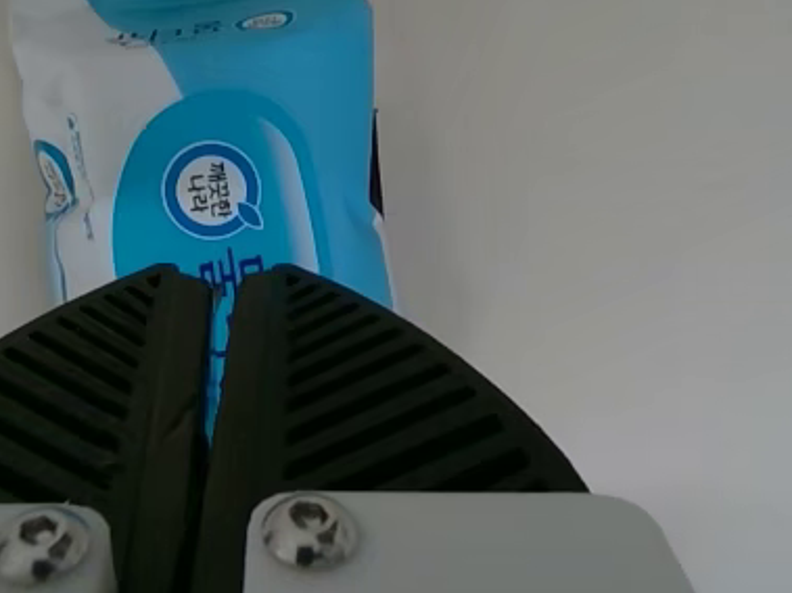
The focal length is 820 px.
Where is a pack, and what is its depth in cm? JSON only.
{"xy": [218, 126], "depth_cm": 16.7}
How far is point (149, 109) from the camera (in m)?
0.168
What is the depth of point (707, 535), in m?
0.254
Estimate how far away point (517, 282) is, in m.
0.232
